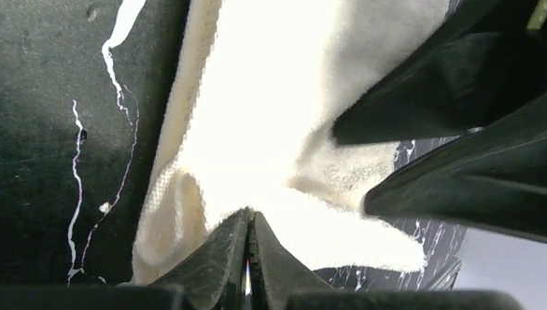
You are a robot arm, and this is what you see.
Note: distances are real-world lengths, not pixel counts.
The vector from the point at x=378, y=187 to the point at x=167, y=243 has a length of 8.1 centimetres.
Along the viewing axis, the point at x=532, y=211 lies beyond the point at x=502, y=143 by 2.7 centimetres.
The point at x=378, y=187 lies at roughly 15.5 centimetres from the camera.
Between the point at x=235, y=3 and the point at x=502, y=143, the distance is 9.6 centimetres.
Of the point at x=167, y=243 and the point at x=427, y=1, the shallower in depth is the point at x=167, y=243.
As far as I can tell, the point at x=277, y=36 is 13.3 centimetres from the camera.
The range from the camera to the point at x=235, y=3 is 11.5 centimetres.
